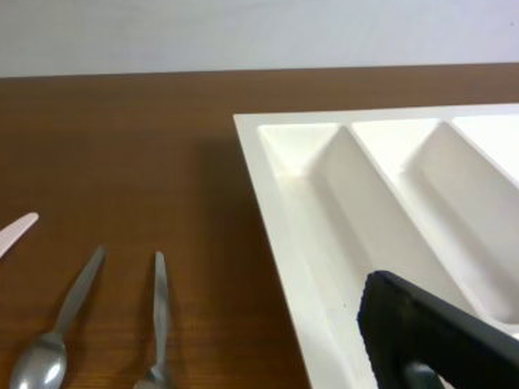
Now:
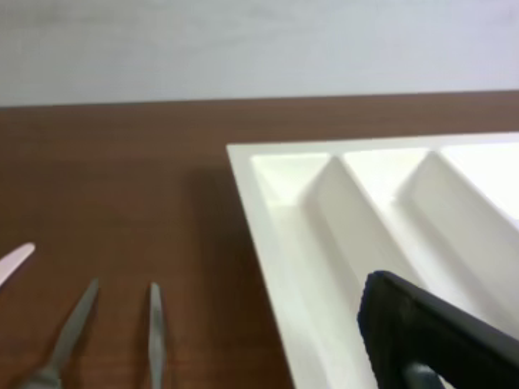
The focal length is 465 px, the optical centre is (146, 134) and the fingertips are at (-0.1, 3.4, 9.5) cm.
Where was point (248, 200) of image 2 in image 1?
[256, 170]
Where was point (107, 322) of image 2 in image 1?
[112, 289]
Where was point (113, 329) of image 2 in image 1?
[118, 296]
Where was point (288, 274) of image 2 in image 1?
[296, 246]
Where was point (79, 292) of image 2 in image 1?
[83, 260]
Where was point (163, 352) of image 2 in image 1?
[167, 319]
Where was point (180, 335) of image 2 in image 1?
[184, 302]
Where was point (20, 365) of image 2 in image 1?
[25, 330]
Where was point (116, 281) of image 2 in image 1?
[121, 249]
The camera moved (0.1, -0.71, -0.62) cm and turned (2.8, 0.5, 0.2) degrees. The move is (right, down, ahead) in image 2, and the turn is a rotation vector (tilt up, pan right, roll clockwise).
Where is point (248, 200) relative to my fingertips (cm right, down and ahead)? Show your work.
In image 1: (256, 170)
Lens distortion: small, but there's too little parallax to triangulate reliably
Depth by eye ≈ 33.5 cm
Right of the camera = (x - centre x) * depth / focal length = (248 - 146) * 33.5 / 465 = 7.3 cm
Down from the camera = (y - centre y) * depth / focal length = (200 - 134) * 33.5 / 465 = 4.8 cm
From the fingertips = (right, down, depth) - fingertips = (7.3, 4.8, 33.5) - (-0.1, 3.4, 9.5) = (7.4, 1.4, 24.0) cm
Would closing now pinch that exact spot? no
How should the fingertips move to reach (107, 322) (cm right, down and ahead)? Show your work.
In image 1: (112, 289)
Lens distortion: small
Corrected for the turn = (112, 289) rotated by (-2.8, -0.5, -0.2) degrees = (108, 315)
Shift in y = 315 - 322 = -7 px, too small to triangulate
Depth by eye ≈ 31.1 cm
Right of the camera = (x - centre x) * depth / focal length = (107 - 146) * 31.1 / 465 = -2.6 cm
Down from the camera = (y - centre y) * depth / focal length = (322 - 134) * 31.1 / 465 = 12.6 cm
From the fingertips = (right, down, depth) - fingertips = (-2.6, 12.6, 31.1) - (-0.1, 3.4, 9.5) = (-2.5, 9.2, 21.6) cm
Would closing now pinch that exact spot? no
